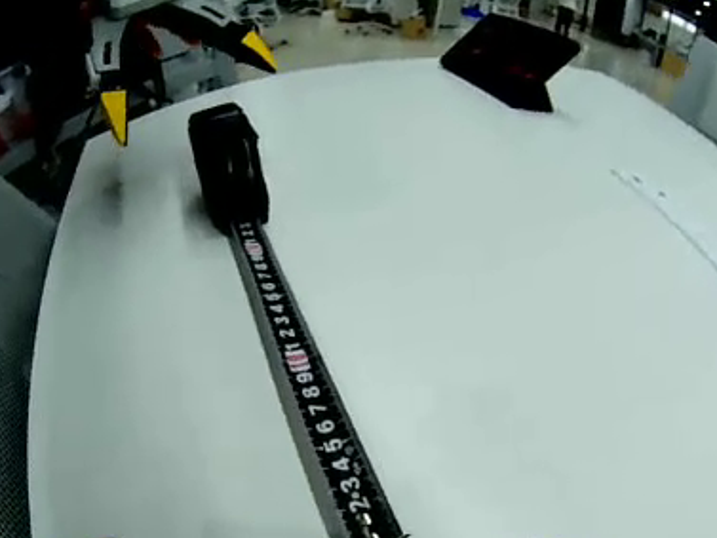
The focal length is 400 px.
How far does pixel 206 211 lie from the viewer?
0.305 metres

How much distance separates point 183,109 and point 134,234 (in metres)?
0.339

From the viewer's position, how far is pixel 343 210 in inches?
11.54

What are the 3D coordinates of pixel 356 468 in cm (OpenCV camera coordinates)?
(0.0, 8.4, 15.6)

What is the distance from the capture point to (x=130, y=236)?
0.288 metres

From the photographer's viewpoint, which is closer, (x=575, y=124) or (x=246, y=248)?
(x=246, y=248)

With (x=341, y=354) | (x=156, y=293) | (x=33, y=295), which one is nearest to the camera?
(x=341, y=354)

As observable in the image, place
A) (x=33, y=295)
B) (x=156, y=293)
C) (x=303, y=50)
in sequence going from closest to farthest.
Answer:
(x=156, y=293)
(x=33, y=295)
(x=303, y=50)

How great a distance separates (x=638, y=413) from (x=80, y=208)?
493mm

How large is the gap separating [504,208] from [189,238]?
0.238m

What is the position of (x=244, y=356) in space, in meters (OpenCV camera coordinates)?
(-0.061, 0.046, 0.205)

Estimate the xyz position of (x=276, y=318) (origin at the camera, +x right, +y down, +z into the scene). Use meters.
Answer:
(-0.045, 0.027, 0.217)

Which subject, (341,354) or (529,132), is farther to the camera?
(529,132)

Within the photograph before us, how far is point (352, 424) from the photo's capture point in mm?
174

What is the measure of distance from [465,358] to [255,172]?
0.645 feet

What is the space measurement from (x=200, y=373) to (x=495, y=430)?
0.155 meters

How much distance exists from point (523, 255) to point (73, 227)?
389 mm

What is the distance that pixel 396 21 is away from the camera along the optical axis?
12.210ft

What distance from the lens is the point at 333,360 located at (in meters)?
0.203

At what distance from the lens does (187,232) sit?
0.935 feet

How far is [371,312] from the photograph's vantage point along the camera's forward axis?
225 mm

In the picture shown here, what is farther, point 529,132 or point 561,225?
point 529,132

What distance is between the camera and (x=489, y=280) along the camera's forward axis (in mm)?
242
